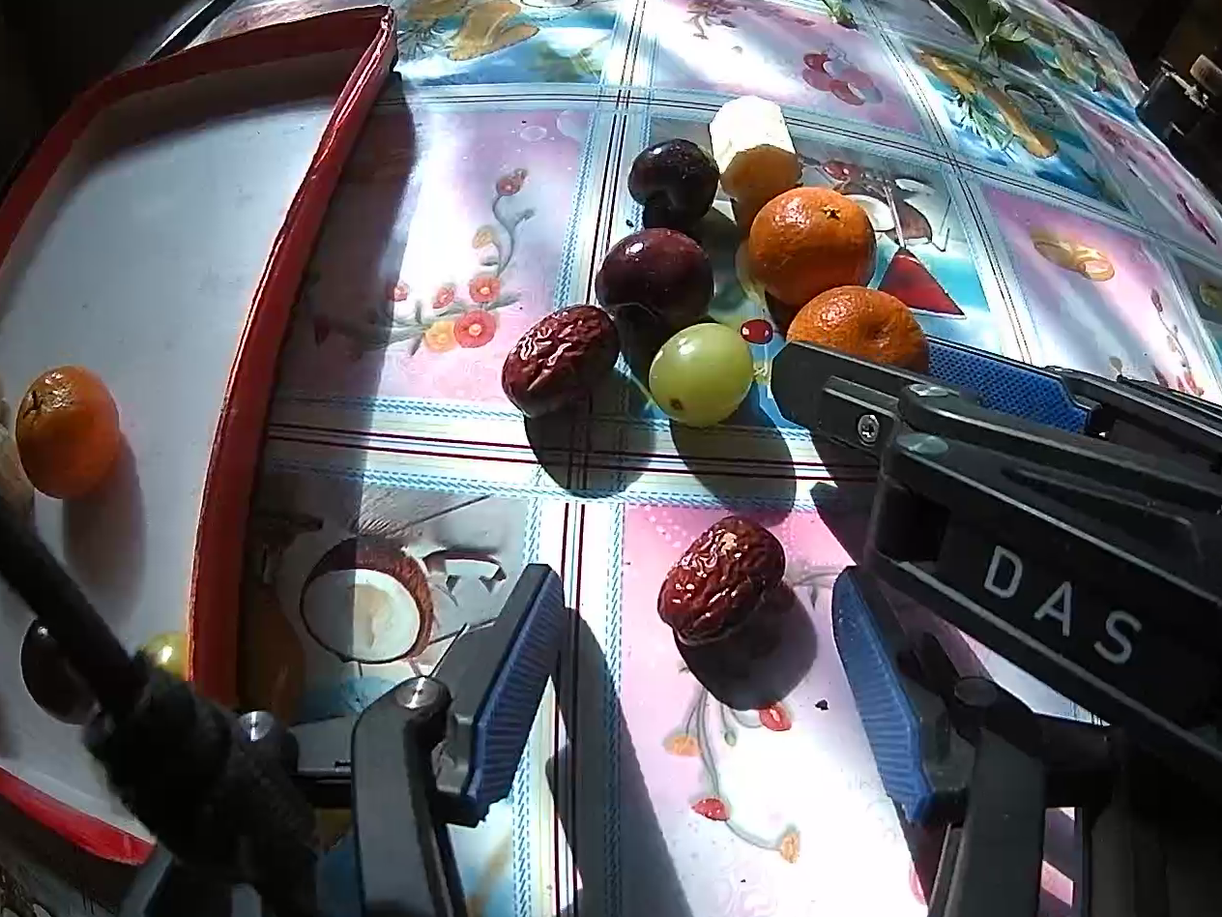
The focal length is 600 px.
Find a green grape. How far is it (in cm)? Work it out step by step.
Position in the image: (703, 373)
Edge pixels: (665, 412), (741, 336)
Span in the image = sqrt((741 - 665)^2 + (412 - 336)^2) = 107 px
Actual span: about 2.5 cm
Distance = focal length * actual span / span in the image = 600 * 2.5 / 107 = 14.0 cm
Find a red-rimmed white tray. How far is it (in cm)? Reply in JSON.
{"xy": [321, 175], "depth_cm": 13.4}
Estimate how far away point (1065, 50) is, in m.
0.371
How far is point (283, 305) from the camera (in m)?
0.123
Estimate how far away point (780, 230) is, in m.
0.152
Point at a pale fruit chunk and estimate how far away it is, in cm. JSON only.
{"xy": [753, 129], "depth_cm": 17.2}
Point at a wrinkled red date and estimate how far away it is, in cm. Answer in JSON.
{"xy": [722, 581], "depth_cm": 11.5}
